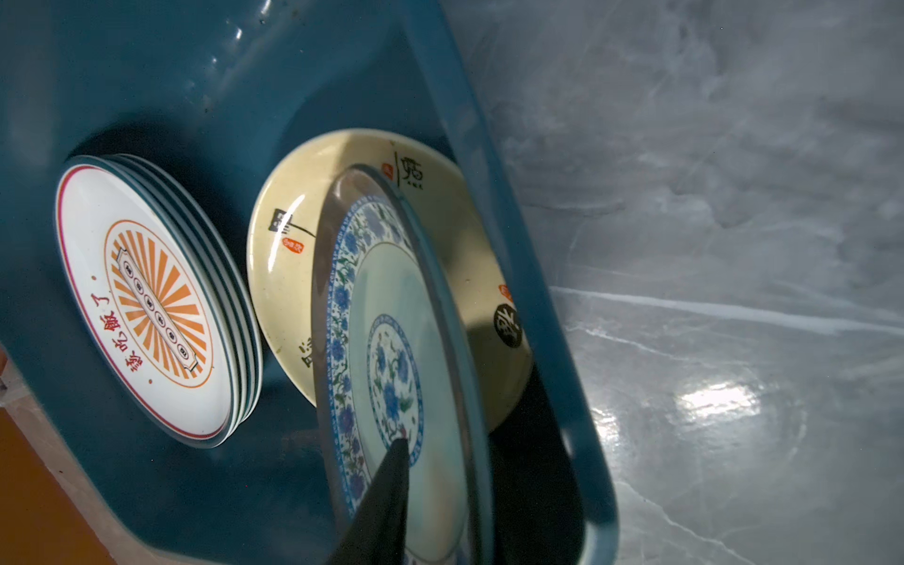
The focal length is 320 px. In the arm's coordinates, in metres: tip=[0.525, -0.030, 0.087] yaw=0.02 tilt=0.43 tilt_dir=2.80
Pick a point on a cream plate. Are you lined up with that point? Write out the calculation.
Cream plate: pixel (288, 293)
Where the gripper would land: (487, 351)
Offset right in the picture ~ -0.110 m
Offset up in the picture ~ 0.013 m
Picture right, in the arm's axes = (cos(yaw), sin(yaw)) = (cos(0.02), sin(0.02)) = (1.000, 0.020)
Picture up, in the arm's axes = (-sin(yaw), cos(yaw)) = (-0.020, 1.000)
Move = offset right * picture right + offset up * picture up = -0.110 * (1.000, 0.020) + 0.013 * (-0.020, 1.000) = (-0.110, 0.011) m
New position = tip + move = (0.525, -0.030) + (-0.110, 0.011) = (0.415, -0.019) m
Length of the move = sqrt((-0.110)**2 + 0.011**2) = 0.111 m
Lined up (within 0.02 m)? 0.111 >= 0.02, so no
